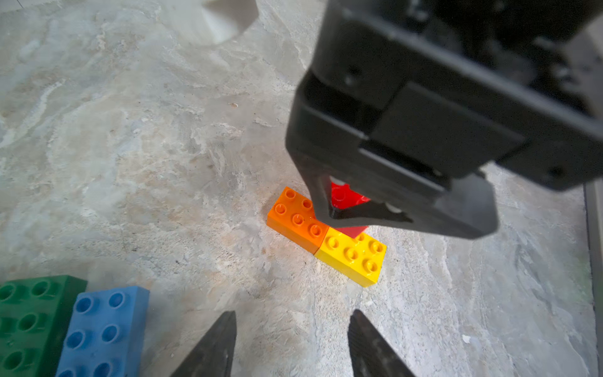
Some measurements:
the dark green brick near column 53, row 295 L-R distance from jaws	Left by 14 centimetres
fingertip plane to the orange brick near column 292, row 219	8 centimetres
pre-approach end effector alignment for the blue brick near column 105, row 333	Left by 11 centimetres / down by 3 centimetres
